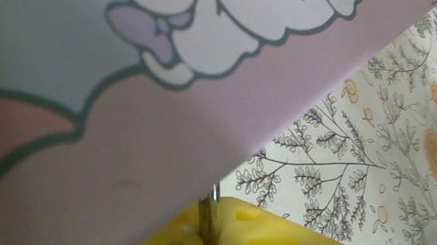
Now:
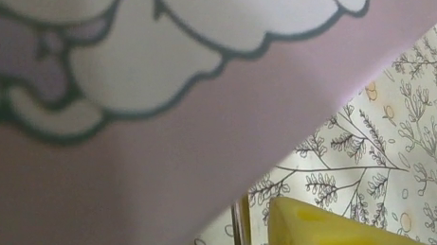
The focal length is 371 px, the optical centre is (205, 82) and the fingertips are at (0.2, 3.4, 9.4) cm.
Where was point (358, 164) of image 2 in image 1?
[341, 160]
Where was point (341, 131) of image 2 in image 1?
[326, 130]
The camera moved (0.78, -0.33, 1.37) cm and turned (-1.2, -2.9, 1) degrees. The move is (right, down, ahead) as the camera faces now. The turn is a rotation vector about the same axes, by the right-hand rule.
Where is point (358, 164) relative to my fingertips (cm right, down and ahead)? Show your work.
Same point in image 1: (341, 160)
Lens distortion: small
With the camera's turn undone = (341, 160) rotated by (1.2, 2.9, -1) degrees = (363, 151)
Shift in y = 151 - 164 = -13 px
Pixels from centre = 151 - 82 = 69 px
Depth = (focal length * move down - pixels from centre * move ahead) / shift = (371 * (-0.33) - 69 * 1.37) / (-13) = (-122.43 - 94.53) / (-13) = -216.96 / (-13) = 16.7 cm
Right of the camera = (x - centre x) * depth / focal length = (358 - 205) * 16.7 / 371 = 6.9 cm
Down from the camera = (y - centre y) * depth / focal length = (164 - 82) * 16.7 / 371 = 3.7 cm
Offset = (right, down, depth) - fingertips = (6.9, 3.7, 16.7) - (0.2, 3.4, 9.4) = (6.7, 0.3, 7.3) cm
If I closed now, would that point be between the fingertips? no
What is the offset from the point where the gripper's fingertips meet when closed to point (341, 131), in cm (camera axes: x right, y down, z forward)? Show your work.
Same point in image 1: (326, 130)
Lens distortion: small
With the camera's turn undone = (326, 130) rotated by (1.2, 2.9, -1) degrees = (348, 121)
Shift in y = 121 - 131 = -10 px
Pixels from centre = 121 - 82 = 39 px
Depth = (focal length * move down - pixels from centre * move ahead) / shift = (371 * (-0.33) - 39 * 1.37) / (-10) = (-122.43 - 53.43) / (-10) = -175.86 / (-10) = 17.6 cm
Right of the camera = (x - centre x) * depth / focal length = (341 - 205) * 17.6 / 371 = 6.5 cm
Down from the camera = (y - centre y) * depth / focal length = (131 - 82) * 17.6 / 371 = 2.3 cm
Offset = (right, down, depth) - fingertips = (6.5, 2.3, 17.6) - (0.2, 3.4, 9.4) = (6.3, -1.1, 8.2) cm
If I closed now, would that point be between the fingertips? no
